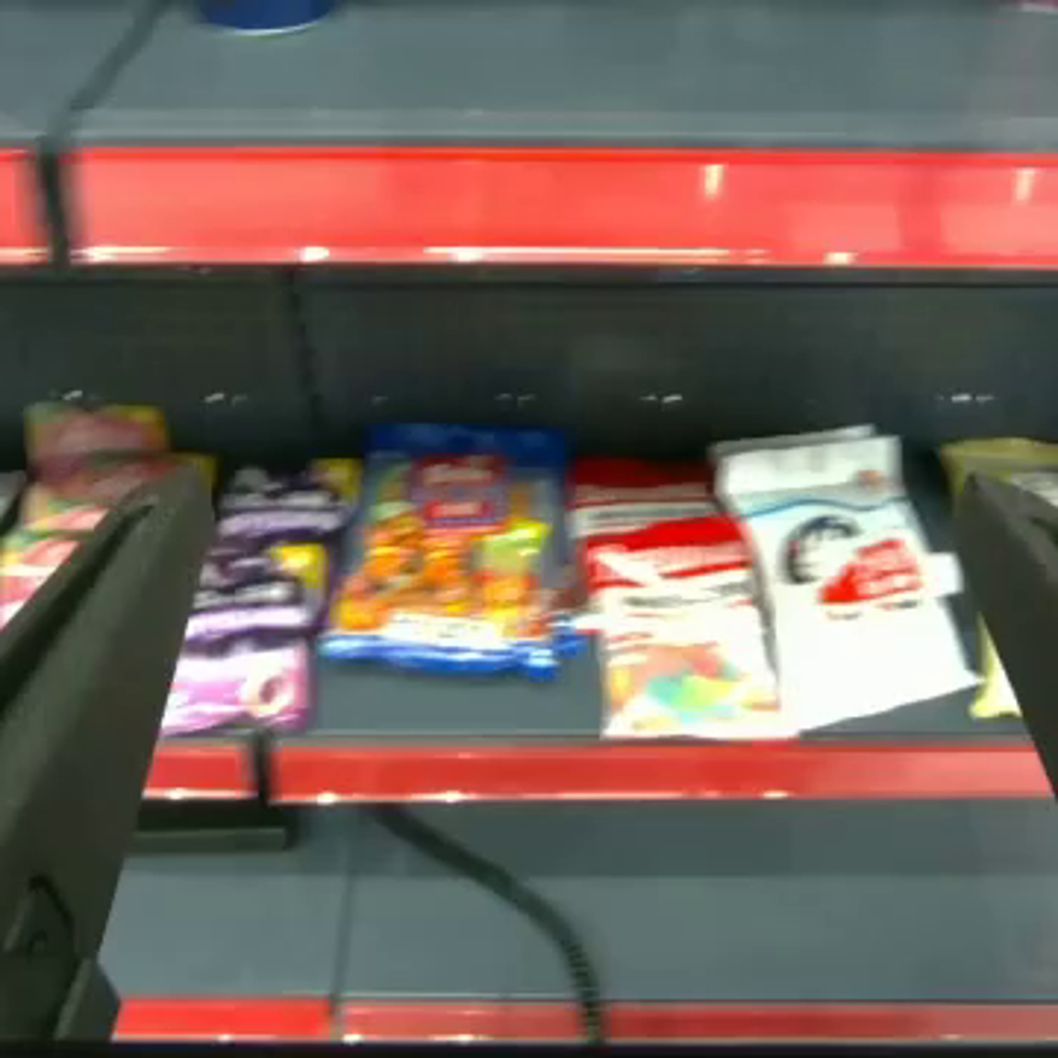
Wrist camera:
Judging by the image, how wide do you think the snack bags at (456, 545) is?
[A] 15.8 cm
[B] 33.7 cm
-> [A] 15.8 cm
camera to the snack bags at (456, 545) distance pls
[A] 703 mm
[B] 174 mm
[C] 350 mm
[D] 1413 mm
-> [A] 703 mm
